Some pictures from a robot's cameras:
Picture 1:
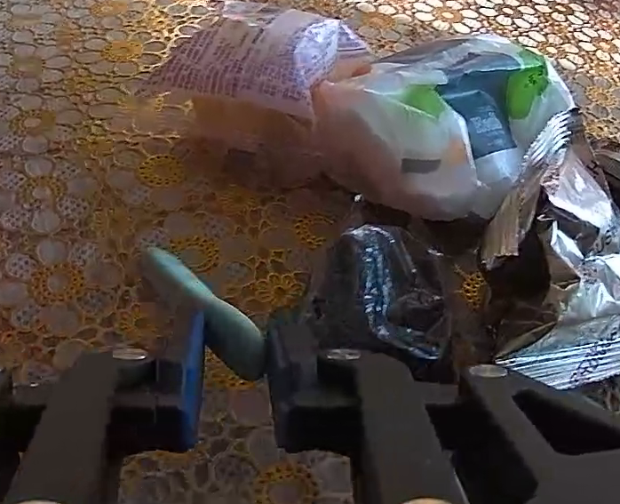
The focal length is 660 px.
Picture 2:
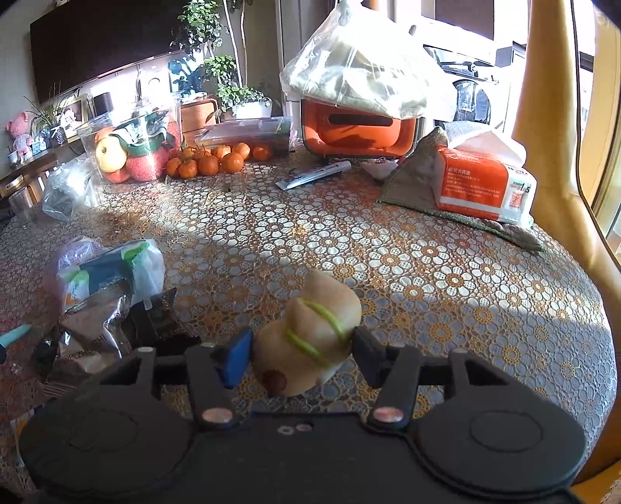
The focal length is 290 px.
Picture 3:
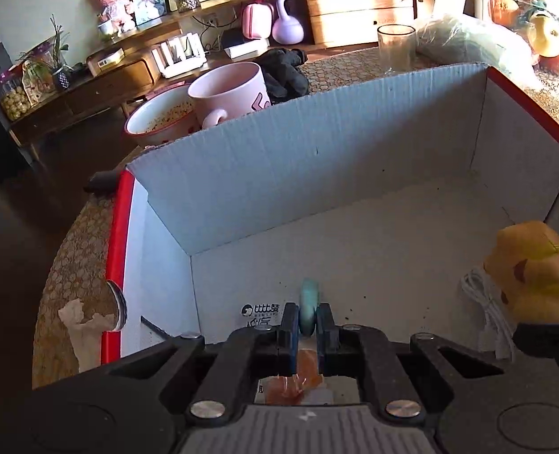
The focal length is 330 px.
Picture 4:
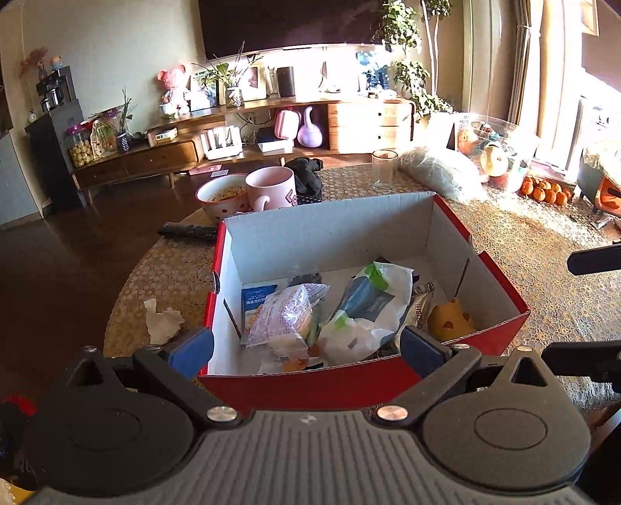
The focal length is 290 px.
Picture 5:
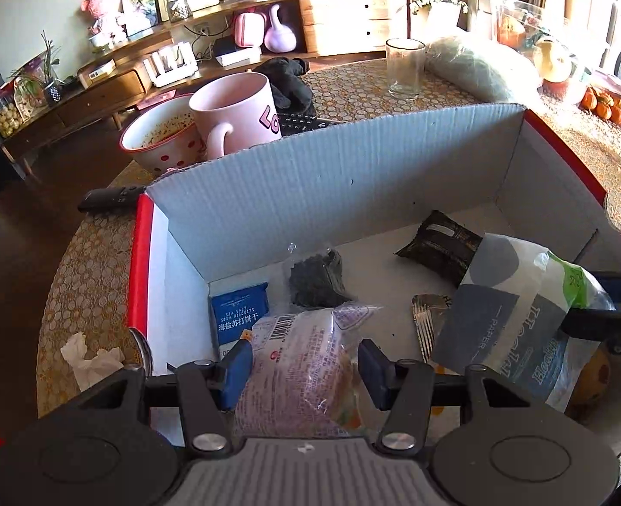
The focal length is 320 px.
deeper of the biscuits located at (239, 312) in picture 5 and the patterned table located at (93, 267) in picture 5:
The patterned table.
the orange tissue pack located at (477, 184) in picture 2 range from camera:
0.289 metres.
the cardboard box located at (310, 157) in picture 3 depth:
0.235 metres.
